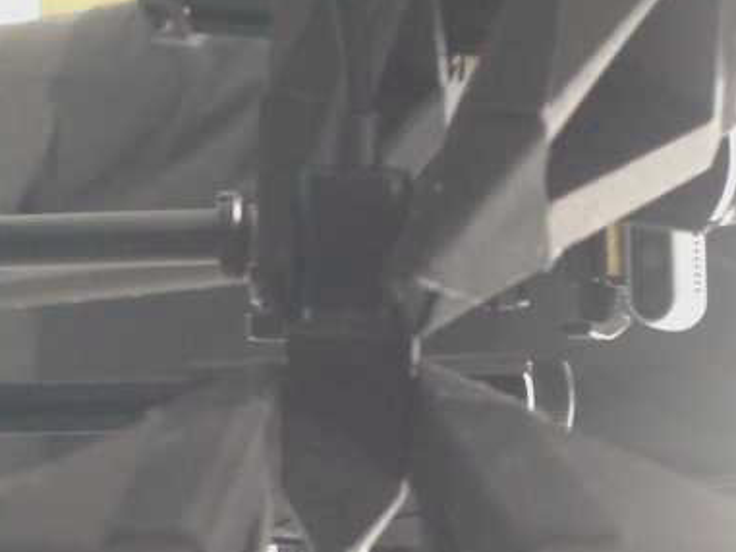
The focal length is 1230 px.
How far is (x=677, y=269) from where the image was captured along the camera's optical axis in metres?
0.514

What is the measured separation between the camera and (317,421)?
0.159m

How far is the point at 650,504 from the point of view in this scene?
93 mm

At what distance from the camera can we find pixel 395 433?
159mm

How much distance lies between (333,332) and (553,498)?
6.6 centimetres

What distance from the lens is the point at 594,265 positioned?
0.533 meters

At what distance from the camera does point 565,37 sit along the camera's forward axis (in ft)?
0.533

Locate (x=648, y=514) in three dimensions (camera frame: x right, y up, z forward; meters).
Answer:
(0.021, -0.018, 0.091)

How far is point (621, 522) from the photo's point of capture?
89 mm

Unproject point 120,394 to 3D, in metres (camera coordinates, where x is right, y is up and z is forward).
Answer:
(-0.106, -0.051, 0.520)

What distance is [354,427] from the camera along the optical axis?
15.9 centimetres

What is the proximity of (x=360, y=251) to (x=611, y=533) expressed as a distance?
0.079 m

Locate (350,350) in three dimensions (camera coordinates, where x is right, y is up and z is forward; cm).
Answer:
(-0.2, -1.0, 15.7)

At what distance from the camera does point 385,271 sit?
16.1 centimetres
